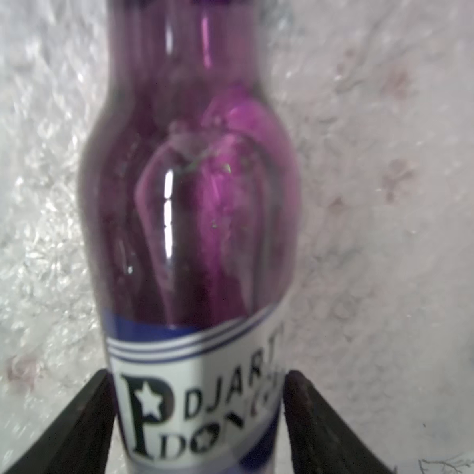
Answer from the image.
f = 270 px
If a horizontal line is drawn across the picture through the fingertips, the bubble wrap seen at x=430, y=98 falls above it.
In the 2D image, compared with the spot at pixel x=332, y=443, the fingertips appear higher.
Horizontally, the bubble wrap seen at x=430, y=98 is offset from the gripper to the right.
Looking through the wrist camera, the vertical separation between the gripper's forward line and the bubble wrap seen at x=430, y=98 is 86 millimeters up.
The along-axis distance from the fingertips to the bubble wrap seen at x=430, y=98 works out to 55 millimeters.
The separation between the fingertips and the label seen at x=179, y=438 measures 30 millimeters.
